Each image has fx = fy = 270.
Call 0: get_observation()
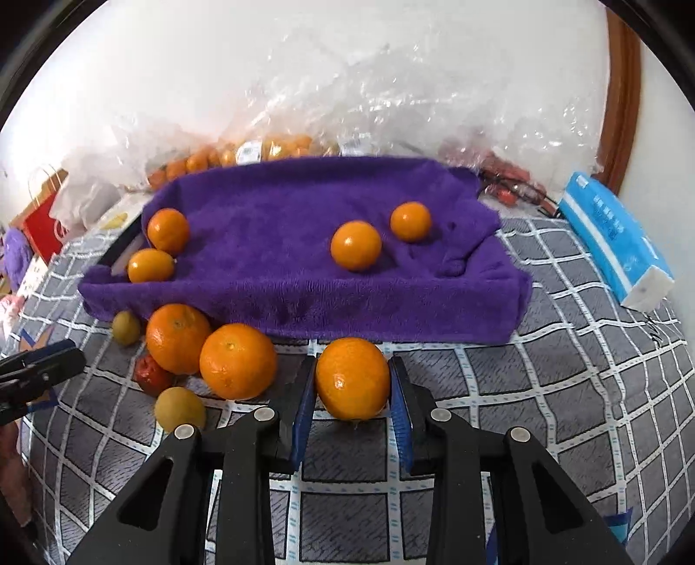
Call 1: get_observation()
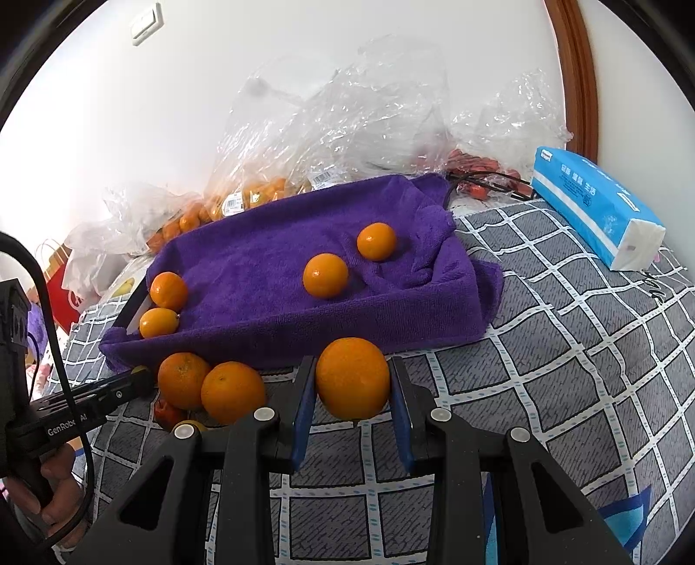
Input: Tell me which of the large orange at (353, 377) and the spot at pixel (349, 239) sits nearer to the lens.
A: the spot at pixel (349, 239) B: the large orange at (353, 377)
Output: B
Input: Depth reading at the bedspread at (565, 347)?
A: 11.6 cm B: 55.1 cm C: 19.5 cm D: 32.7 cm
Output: A
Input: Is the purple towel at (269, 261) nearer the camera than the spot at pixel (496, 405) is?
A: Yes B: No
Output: B
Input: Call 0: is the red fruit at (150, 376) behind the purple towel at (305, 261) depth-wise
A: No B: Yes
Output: A
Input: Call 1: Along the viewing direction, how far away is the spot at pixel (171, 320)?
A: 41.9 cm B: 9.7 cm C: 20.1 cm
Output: C
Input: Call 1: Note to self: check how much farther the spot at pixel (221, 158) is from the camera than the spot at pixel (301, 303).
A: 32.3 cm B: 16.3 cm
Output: B
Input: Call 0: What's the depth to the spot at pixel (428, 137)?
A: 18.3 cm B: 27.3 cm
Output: B
